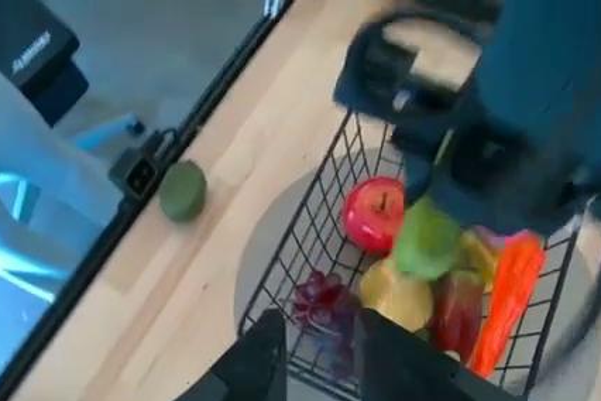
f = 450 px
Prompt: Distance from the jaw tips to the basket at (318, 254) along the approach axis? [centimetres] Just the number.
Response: 39.6

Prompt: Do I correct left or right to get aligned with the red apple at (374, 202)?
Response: right

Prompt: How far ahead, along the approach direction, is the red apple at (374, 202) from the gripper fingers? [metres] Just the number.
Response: 0.355

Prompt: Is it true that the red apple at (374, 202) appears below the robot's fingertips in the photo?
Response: no

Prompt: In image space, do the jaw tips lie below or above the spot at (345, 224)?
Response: below

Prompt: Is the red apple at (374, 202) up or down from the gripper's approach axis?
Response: down

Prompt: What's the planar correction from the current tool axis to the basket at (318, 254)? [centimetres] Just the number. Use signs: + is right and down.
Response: (3.6, 13.2)

